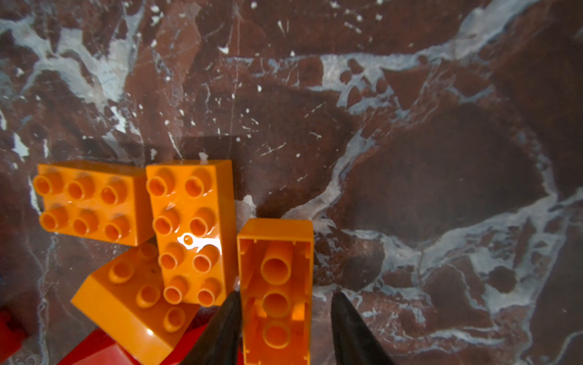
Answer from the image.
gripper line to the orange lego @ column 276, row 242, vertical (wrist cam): Up 2.5 cm.
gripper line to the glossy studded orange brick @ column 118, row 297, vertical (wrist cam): Up 0.5 cm.
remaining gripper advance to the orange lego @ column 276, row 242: 0.9 cm.
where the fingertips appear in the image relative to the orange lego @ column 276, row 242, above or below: Below.
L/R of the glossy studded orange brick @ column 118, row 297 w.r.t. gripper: Left.
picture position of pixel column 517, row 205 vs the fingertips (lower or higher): Higher.
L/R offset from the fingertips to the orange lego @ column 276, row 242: Left 0.2 cm.
